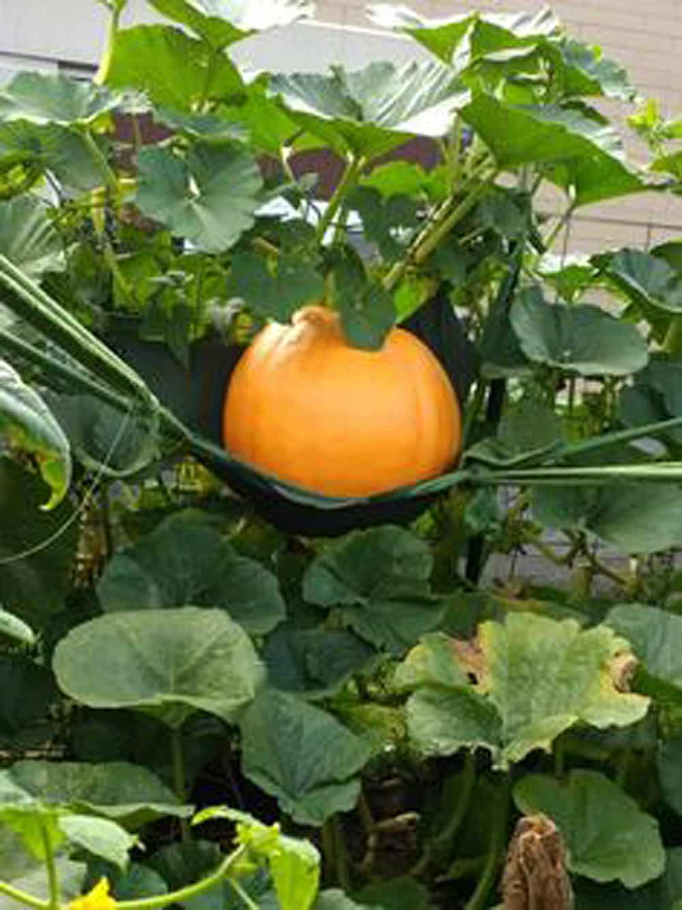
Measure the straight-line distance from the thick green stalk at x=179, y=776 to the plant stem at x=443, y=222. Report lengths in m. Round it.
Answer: About 0.8 meters.
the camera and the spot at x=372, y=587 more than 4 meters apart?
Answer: Nope.
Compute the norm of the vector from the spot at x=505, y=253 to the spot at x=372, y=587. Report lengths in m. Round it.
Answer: About 0.5 meters.
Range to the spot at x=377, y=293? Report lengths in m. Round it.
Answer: About 2.9 meters.
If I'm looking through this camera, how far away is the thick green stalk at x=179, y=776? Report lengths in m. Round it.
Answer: About 2.6 meters.
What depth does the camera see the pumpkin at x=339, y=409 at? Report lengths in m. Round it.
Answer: About 2.9 meters.
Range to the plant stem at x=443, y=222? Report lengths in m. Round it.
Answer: About 3.0 meters.
